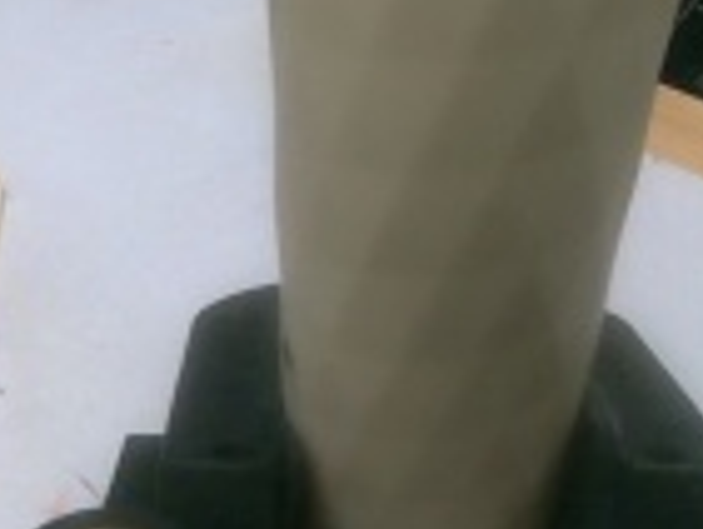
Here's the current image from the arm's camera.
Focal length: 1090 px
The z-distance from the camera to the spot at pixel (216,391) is 8.7 centimeters.
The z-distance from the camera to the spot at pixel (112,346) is 36.2 centimeters.
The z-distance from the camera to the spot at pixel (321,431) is 8.0 centimeters.
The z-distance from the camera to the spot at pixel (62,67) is 52.4 centimeters.
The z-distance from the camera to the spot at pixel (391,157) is 6.4 centimeters.
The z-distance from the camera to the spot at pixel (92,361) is 35.6 centimeters.
